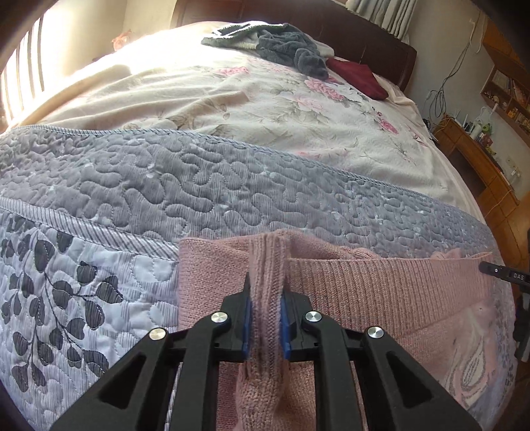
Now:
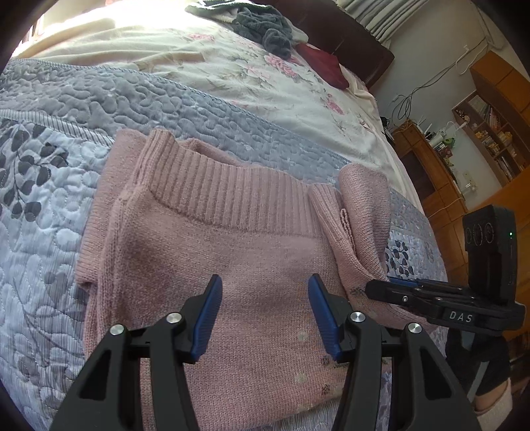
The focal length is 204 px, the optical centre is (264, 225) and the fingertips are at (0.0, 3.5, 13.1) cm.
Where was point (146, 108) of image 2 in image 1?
[204, 187]
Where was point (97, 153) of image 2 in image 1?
[158, 273]
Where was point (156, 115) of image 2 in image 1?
[222, 196]
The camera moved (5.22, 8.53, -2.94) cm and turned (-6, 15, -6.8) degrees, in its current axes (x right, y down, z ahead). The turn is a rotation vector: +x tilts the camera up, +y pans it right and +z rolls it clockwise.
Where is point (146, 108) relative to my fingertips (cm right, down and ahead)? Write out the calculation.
In image 1: (204, 187)
Lens distortion: too large to triangulate
Estimated depth ≈ 20.0 cm
Right of the camera ≈ -15.5 cm
Down from the camera ≈ -15.3 cm
Offset = (right, down, depth) - fingertips = (-15.5, -15.3, 20.0) - (0.0, 3.5, 13.1) = (-15.5, -18.8, 6.9) cm
Between the fingers? no
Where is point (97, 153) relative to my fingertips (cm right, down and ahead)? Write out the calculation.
In image 1: (158, 273)
Lens distortion: too large to triangulate
Estimated depth ≈ 14.4 cm
Right of the camera ≈ -17.0 cm
Down from the camera ≈ -7.3 cm
Offset = (right, down, depth) - fingertips = (-17.0, -7.3, 14.4) - (0.0, 3.5, 13.1) = (-17.0, -10.8, 1.3) cm
Between the fingers? no
